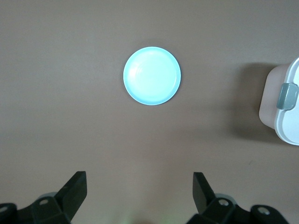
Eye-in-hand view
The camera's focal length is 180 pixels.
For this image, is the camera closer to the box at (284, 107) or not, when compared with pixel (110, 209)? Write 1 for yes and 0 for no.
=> 1
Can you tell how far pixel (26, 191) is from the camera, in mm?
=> It's roughly 696 mm from the lens.
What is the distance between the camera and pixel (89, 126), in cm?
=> Roughly 64.1 cm from the viewpoint.
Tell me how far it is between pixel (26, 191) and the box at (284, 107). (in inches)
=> Just about 35.8 in.
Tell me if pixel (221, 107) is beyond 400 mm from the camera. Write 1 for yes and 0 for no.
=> 1
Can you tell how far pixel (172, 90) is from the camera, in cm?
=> I'd estimate 59.3 cm.
